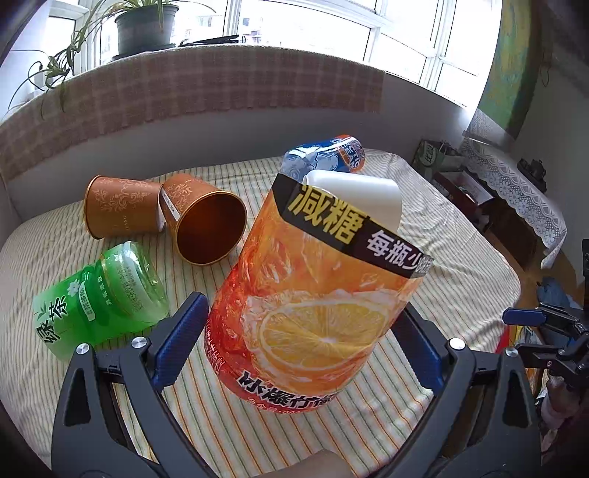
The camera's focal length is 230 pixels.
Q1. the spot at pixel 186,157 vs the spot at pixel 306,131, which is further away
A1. spot at pixel 306,131

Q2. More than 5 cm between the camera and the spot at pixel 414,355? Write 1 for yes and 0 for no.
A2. 1

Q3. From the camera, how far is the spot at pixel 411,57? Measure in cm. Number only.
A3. 116.7

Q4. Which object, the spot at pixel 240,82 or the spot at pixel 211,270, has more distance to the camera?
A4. spot at pixel 240,82

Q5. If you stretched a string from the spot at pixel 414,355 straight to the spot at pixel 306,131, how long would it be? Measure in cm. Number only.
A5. 48.1

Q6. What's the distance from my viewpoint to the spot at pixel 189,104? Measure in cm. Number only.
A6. 31.7

